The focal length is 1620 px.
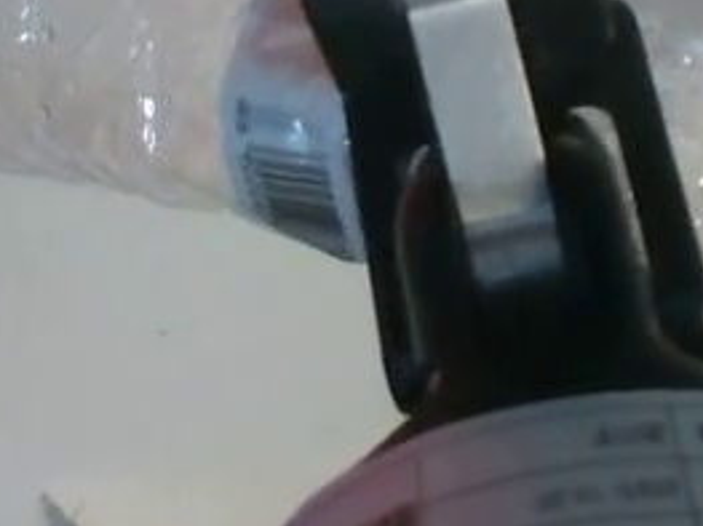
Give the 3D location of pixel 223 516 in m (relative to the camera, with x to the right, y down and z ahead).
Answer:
(-0.063, 0.123, 0.797)

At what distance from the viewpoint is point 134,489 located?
746 millimetres

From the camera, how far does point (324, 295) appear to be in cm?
70.4

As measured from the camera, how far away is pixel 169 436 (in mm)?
729

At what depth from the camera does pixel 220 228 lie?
64.2 centimetres

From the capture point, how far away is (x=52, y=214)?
594 mm

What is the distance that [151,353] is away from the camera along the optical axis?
0.681m

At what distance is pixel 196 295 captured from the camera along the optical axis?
0.665 m

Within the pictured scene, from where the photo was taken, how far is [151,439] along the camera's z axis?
0.724m

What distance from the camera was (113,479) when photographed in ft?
2.403
